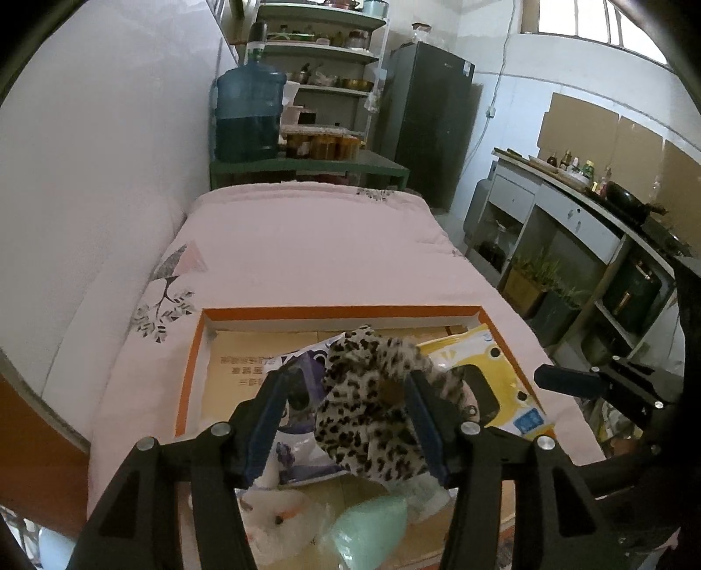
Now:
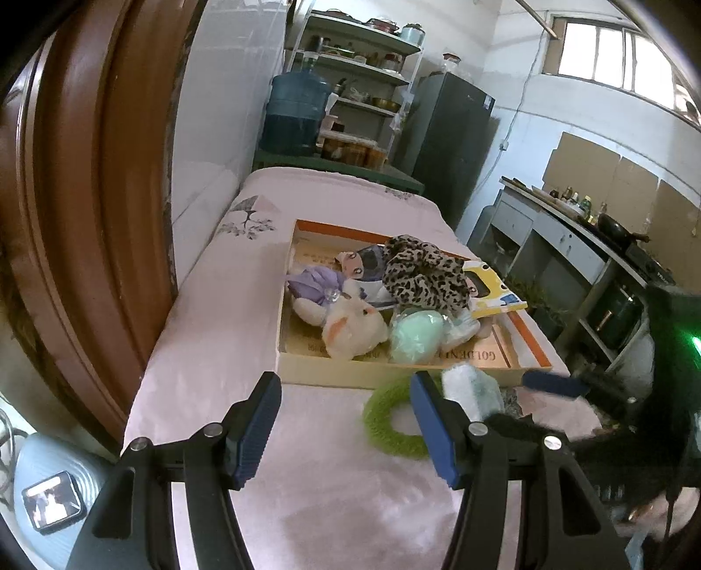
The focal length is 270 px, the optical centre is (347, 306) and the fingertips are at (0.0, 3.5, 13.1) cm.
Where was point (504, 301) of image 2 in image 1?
[521, 426]
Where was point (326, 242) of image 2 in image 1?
[255, 327]
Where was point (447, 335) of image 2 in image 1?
[420, 511]
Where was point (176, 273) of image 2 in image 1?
[68, 422]
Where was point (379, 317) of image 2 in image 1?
[305, 514]
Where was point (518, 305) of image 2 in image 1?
[539, 430]
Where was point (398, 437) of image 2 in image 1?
out of view
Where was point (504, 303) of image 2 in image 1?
[521, 431]
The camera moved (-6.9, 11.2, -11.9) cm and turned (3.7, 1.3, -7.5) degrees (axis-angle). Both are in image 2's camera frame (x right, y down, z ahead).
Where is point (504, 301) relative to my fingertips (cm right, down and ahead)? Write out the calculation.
Match in image 1: (521, 426)
Lens distortion: too large to triangulate
Depth: about 25.8 cm
Right of the camera: about 17.1 cm
Down from the camera: about -0.6 cm
Offset = (right, down, depth) - fingertips = (17.1, -0.6, 25.8) - (0.0, 3.5, 13.1) = (17.1, -4.1, 12.7) cm
If I closed now, would that point be between the fingertips? no
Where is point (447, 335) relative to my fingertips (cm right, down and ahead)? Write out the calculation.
Match in image 1: (420, 511)
Lens distortion: too large to triangulate
Depth: about 23.8 cm
Right of the camera: about 9.3 cm
Down from the camera: about 2.7 cm
Offset = (right, down, depth) - fingertips = (9.3, 2.7, 23.8) - (0.0, 3.5, 13.1) = (9.3, -0.8, 10.7) cm
If I closed now, would that point be between the fingertips? no
